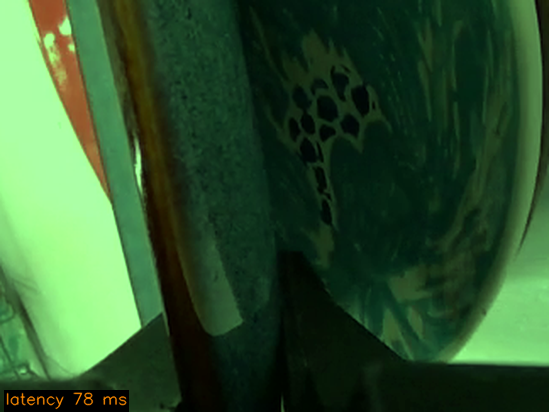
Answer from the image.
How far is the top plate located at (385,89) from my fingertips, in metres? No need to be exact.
0.05
